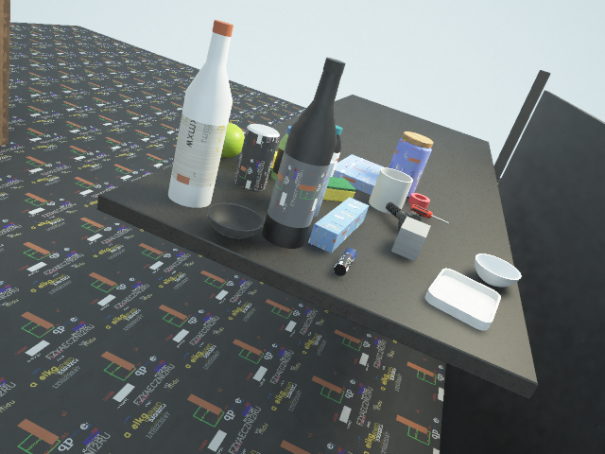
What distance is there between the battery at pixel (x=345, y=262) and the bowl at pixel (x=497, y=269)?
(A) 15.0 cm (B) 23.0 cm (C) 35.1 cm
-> C
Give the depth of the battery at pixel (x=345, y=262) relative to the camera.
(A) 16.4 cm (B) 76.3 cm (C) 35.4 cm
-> B
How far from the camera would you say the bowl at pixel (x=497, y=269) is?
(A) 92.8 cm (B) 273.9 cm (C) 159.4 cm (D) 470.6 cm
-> A
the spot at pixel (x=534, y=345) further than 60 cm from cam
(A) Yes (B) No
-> A
